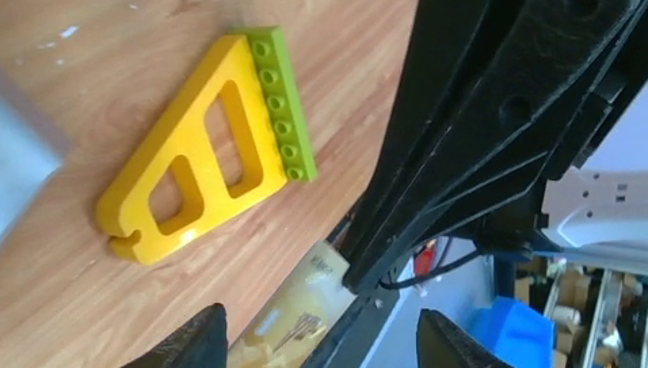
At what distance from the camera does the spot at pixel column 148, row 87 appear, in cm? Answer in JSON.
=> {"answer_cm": 29.0}
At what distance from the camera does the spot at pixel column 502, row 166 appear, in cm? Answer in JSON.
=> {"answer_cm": 18.7}
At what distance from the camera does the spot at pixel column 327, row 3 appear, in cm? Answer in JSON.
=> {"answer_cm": 43.0}
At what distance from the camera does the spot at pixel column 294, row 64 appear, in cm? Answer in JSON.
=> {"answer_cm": 40.0}
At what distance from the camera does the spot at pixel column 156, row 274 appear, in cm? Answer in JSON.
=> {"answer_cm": 30.4}
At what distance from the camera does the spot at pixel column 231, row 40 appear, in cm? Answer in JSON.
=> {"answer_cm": 32.5}
